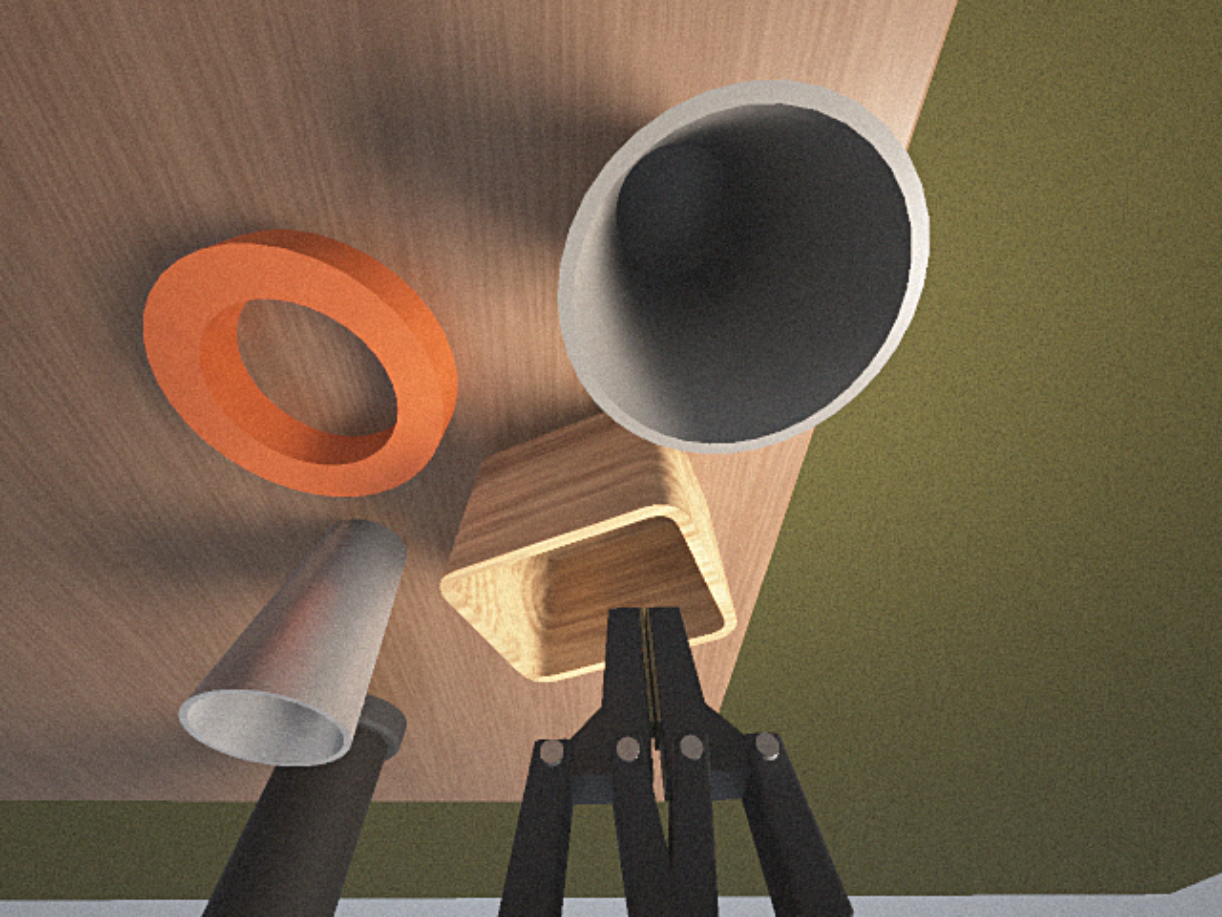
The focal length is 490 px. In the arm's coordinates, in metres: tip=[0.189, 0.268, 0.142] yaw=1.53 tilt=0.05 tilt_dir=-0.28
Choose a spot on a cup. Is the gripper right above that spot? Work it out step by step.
Cup: pixel (743, 266)
Going straight down, the gripper lands at: (626, 400)
Offset right in the image ≈ 0.038 m
Offset up in the image ≈ 0.069 m
Image right, in the arm's axes = (cos(yaw), sin(yaw)) = (cos(1.53), sin(1.53)) = (0.041, 0.999)
Image up, in the arm's axes = (-sin(yaw), cos(yaw)) = (-0.999, 0.041)
Move = offset right * image right + offset up * image up = 0.038 * (0.041, 0.999) + 0.069 * (-0.999, 0.041) = (-0.067, 0.041) m
New position = tip + move = (0.189, 0.268) + (-0.067, 0.041) = (0.122, 0.309) m
Length of the move = sqrt((-0.067)^2 + 0.041^2) = 0.079 m
Lined up (within 0.02 m)? 0.079 >= 0.02, so no
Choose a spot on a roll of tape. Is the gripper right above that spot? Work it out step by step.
Roll of tape: pixel (241, 409)
Going straight down, the gripper lands at: (626, 400)
Offset right in the image ≈ -0.170 m
Offset up in the image ≈ 0.006 m
Image right, in the arm's axes = (cos(yaw), sin(yaw)) = (cos(1.53), sin(1.53)) = (0.041, 0.999)
Image up, in the arm's axes = (-sin(yaw), cos(yaw)) = (-0.999, 0.041)
Move = offset right * image right + offset up * image up = -0.170 * (0.041, 0.999) + 0.006 * (-0.999, 0.041) = (-0.013, -0.170) m
New position = tip + move = (0.189, 0.268) + (-0.013, -0.170) = (0.176, 0.098) m
Length of the move = sqrt((-0.013)^2 + (-0.170)^2) = 0.170 m
Lined up (within 0.02 m)? 0.170 >= 0.02, so no
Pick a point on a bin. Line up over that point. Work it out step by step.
Bin: pixel (590, 574)
Going straight down, the gripper lands at: (626, 400)
Offset right in the image ≈ -0.019 m
Offset up in the image ≈ -0.098 m
Image right, in the arm's axes = (cos(yaw), sin(yaw)) = (cos(1.53), sin(1.53)) = (0.041, 0.999)
Image up, in the arm's axes = (-sin(yaw), cos(yaw)) = (-0.999, 0.041)
Move = offset right * image right + offset up * image up = -0.019 * (0.041, 0.999) + (-0.098) * (-0.999, 0.041) = (0.097, -0.023) m
New position = tip + move = (0.189, 0.268) + (0.097, -0.023) = (0.286, 0.245) m
Length of the move = sqrt(0.097^2 + (-0.023)^2) = 0.100 m
Lined up before the move (within 0.02 m)? 0.100 >= 0.02, so no
